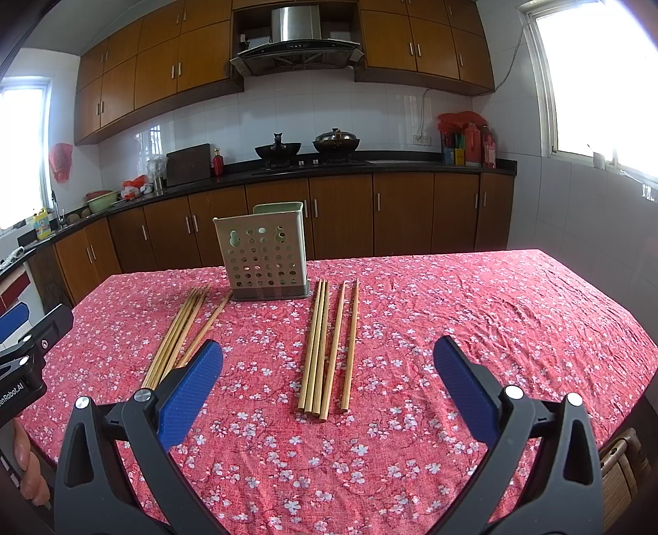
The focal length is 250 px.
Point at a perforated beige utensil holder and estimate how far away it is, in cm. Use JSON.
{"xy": [263, 251], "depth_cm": 36.6}
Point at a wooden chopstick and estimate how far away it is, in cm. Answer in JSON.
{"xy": [355, 303], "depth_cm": 37.5}
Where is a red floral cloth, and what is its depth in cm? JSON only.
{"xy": [382, 467], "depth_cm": 15.5}
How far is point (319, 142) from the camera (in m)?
1.51
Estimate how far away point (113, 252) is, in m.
1.39
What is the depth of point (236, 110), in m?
1.63
